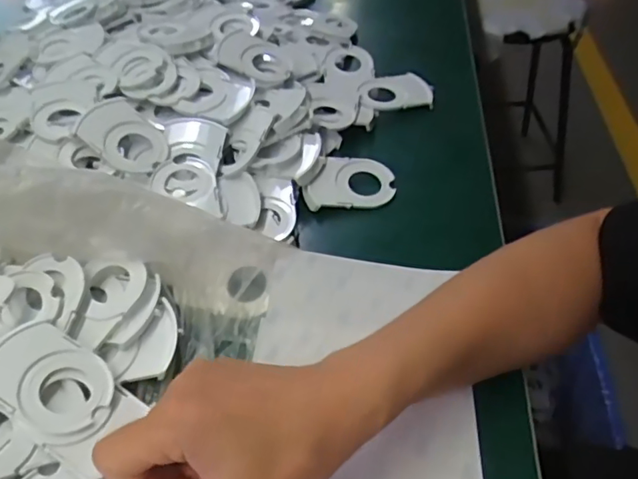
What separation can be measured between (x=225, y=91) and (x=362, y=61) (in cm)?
17.8

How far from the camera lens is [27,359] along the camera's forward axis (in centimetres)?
31.7

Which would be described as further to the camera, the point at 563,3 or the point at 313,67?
the point at 563,3

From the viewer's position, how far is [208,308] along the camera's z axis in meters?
0.389

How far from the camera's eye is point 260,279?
0.391 meters

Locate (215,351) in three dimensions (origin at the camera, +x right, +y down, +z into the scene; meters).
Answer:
(-0.070, 0.075, 0.357)

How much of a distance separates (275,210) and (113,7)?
13.04 inches

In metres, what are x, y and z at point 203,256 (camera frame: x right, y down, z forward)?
(-0.083, 0.012, 0.379)

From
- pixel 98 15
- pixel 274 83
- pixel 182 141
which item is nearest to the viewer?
pixel 182 141

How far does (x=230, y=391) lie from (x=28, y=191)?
18.7 centimetres

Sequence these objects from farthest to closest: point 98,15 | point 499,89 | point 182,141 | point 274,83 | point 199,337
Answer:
point 499,89 > point 98,15 > point 274,83 > point 182,141 > point 199,337

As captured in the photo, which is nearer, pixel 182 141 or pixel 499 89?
pixel 182 141

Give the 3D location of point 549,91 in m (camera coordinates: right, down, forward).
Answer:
(0.620, -0.399, 1.476)

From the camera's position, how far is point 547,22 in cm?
131.8

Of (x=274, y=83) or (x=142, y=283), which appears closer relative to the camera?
(x=142, y=283)

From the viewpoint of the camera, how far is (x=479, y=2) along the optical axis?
139.6 centimetres

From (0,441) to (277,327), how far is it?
0.577 feet

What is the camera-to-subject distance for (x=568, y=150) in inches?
64.34

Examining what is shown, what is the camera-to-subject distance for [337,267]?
39.0cm

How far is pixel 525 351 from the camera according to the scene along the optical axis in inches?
12.56

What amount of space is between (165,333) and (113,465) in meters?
0.133

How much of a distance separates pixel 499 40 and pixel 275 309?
3.768 ft

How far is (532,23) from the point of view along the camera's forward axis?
1.319 m
